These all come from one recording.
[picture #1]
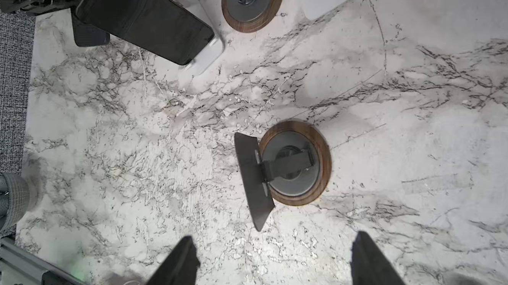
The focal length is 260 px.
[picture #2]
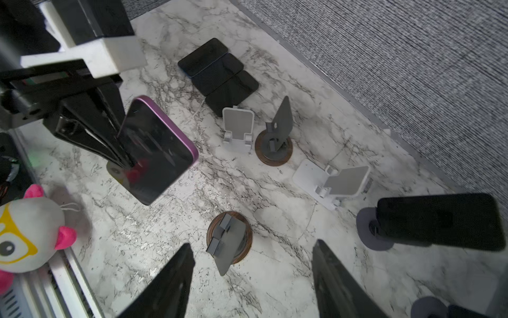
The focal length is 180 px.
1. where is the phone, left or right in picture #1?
Left
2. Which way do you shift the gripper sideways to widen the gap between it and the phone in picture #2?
Right
